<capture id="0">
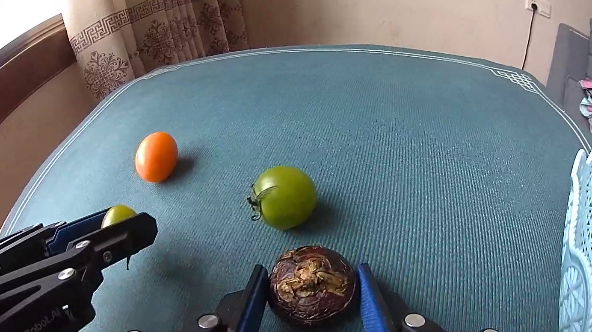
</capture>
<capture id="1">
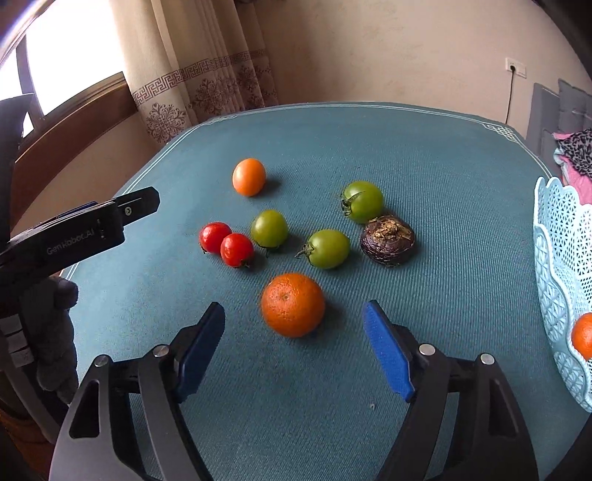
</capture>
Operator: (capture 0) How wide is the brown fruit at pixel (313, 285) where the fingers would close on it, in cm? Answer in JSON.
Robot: {"answer_cm": 3.6}
